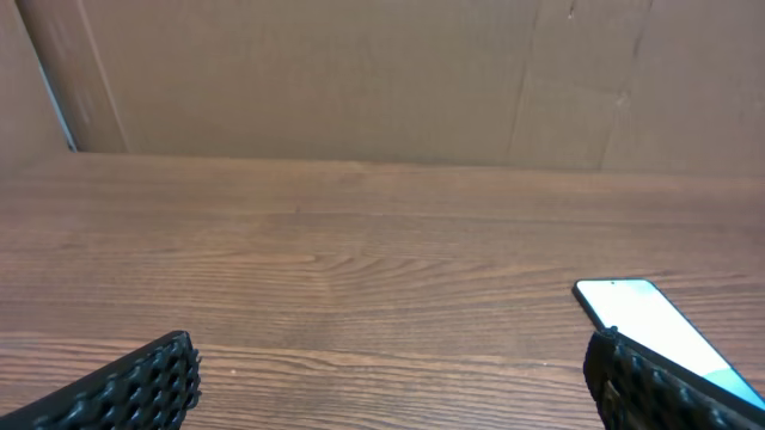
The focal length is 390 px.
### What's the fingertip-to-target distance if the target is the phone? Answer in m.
0.326 m

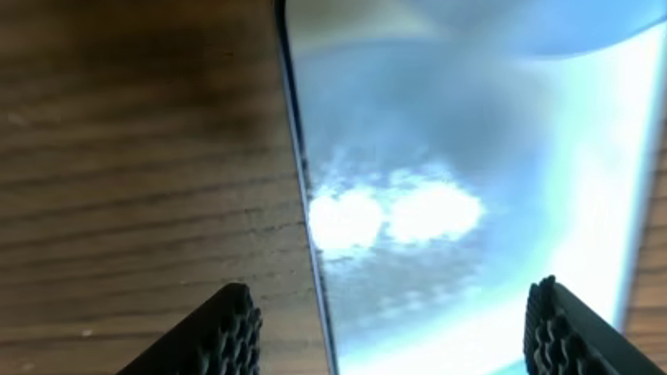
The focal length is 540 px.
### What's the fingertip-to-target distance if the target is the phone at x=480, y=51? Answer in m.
0.053 m

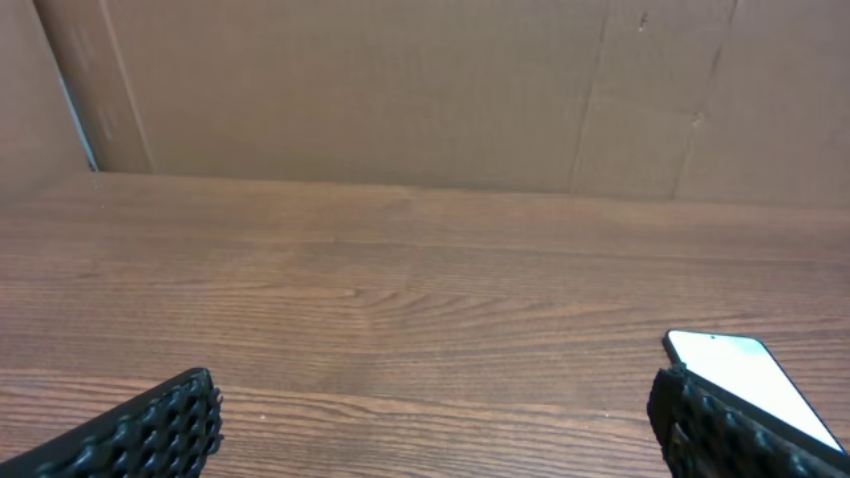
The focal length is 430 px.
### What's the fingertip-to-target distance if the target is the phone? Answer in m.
0.335 m

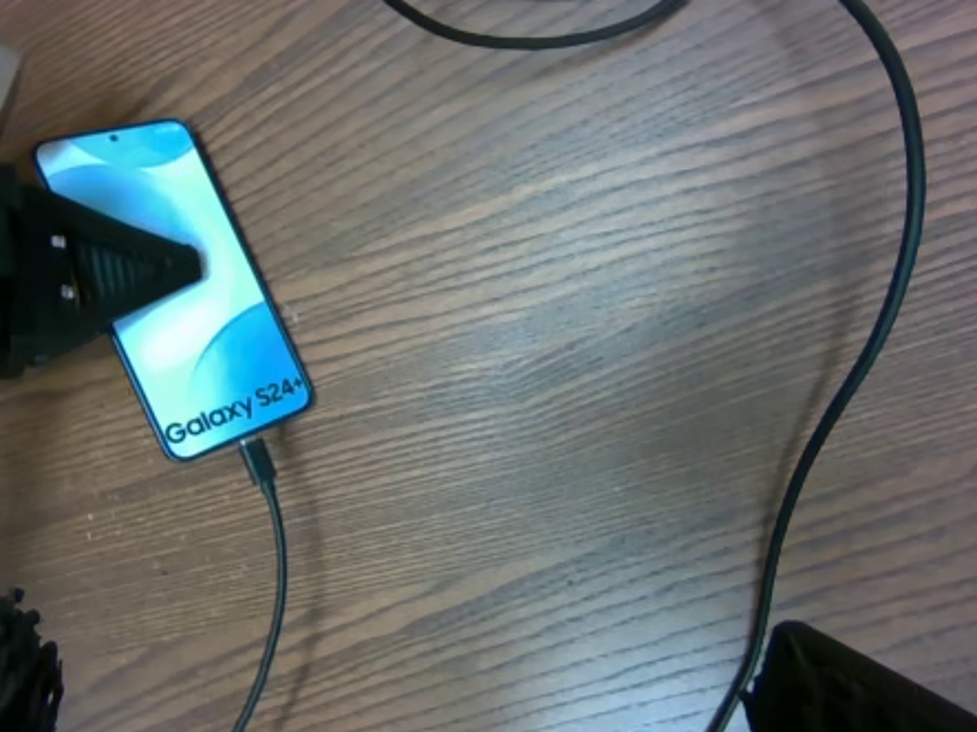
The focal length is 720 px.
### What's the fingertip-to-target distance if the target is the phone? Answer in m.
0.274 m

